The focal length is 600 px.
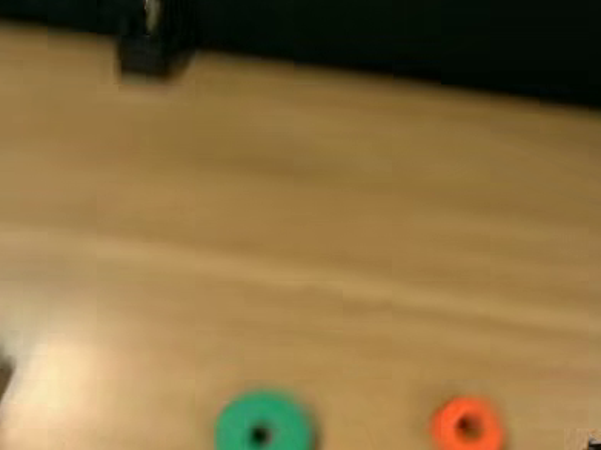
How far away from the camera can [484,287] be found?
1.466 feet

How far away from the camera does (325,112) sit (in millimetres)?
552

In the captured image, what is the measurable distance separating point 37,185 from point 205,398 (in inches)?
9.11

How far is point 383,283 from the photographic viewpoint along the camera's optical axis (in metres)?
0.442

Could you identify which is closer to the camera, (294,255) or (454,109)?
(294,255)

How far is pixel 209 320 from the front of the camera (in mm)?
413

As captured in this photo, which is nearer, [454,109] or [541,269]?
[541,269]

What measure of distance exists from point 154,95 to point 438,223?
280 millimetres

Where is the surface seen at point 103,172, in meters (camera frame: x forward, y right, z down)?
(0.489, -0.162, -0.043)

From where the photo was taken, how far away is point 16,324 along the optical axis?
1.311 ft

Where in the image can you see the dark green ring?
[263,438]

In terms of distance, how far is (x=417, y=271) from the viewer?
45.1cm

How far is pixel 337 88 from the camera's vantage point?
575 mm

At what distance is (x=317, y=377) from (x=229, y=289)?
0.091 m

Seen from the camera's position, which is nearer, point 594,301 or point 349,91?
point 594,301

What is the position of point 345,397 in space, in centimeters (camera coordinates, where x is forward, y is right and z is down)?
(38.5, 2.9, 11.3)

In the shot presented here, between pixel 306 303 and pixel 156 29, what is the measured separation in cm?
30.1

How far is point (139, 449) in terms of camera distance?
0.354 m
